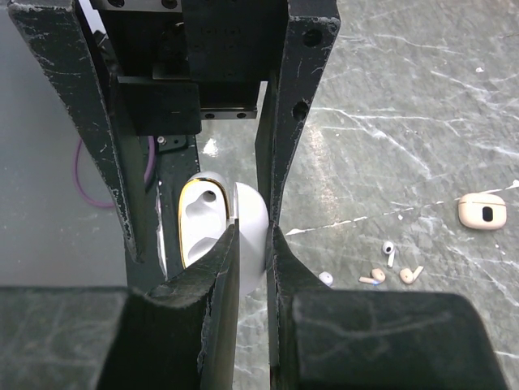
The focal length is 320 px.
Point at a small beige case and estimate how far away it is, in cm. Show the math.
Position in the image: (482, 211)
Edge pixels: (482, 193), (482, 229)
Apparent size = 229 - 193 = 36 px
Actual size ≈ 4.5 cm
Distance from the camera = focal length × actual size / apparent size = 320 × 4.5 / 36 = 40.0 cm
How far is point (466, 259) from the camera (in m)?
0.397
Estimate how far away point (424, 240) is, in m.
0.409
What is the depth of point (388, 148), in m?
0.445
